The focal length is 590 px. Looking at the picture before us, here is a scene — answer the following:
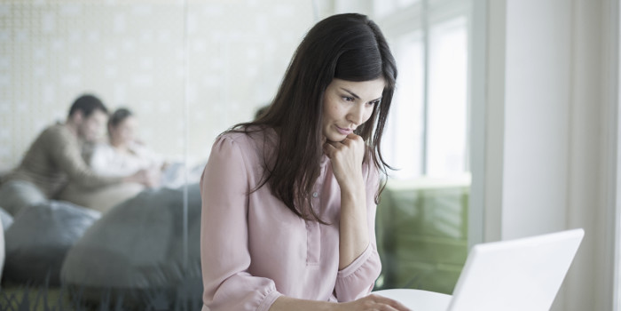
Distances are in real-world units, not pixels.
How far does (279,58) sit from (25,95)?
43.9 inches

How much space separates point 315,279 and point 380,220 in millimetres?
1545

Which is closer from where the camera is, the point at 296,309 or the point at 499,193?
the point at 296,309

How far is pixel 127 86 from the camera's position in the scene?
8.43 ft

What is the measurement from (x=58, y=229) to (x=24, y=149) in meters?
0.37

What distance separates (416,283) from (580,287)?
831 mm

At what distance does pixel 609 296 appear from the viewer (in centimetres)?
209

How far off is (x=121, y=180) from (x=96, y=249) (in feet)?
1.03

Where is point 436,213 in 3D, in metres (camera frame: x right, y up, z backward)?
(0.59, -0.27, -2.77)

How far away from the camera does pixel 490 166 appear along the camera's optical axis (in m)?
2.36

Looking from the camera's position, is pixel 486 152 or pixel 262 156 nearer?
pixel 262 156

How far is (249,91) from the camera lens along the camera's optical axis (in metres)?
2.73

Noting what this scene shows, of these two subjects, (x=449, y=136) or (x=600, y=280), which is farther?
(x=449, y=136)

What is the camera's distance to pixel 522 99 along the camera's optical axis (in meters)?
2.24

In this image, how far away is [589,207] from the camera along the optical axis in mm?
2197

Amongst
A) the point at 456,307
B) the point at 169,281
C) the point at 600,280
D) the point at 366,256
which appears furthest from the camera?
the point at 169,281

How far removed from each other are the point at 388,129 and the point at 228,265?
5.76 feet

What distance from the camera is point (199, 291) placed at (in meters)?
2.62

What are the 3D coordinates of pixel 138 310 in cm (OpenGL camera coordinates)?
(-75, -68, -257)

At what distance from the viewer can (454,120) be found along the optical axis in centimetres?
266

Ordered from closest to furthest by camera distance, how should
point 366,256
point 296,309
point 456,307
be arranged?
point 456,307 → point 296,309 → point 366,256

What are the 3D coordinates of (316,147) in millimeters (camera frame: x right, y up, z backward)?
(13, 19, -1288)

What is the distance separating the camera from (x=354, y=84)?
1.26m
